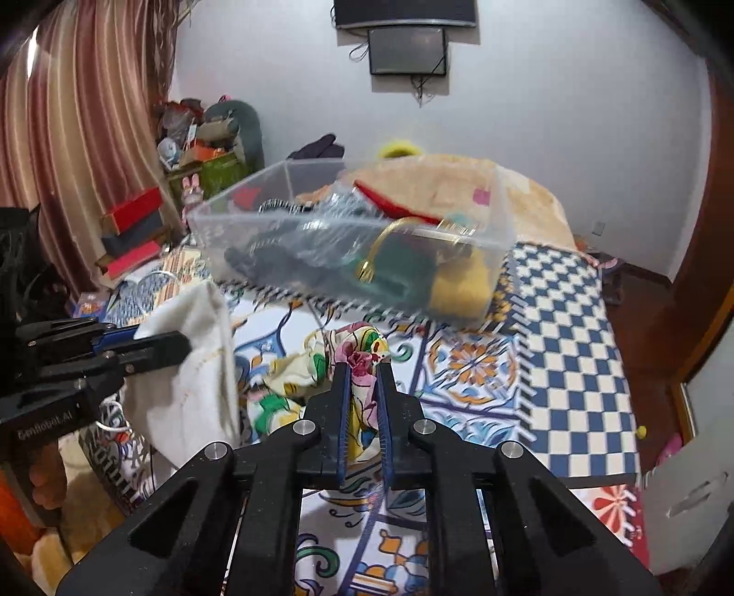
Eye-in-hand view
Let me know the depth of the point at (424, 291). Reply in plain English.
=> Roughly 0.181 meters.
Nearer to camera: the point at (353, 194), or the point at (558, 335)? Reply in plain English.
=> Pretty sure it's the point at (558, 335).
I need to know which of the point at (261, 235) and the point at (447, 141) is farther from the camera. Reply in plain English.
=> The point at (447, 141) lies farther out.
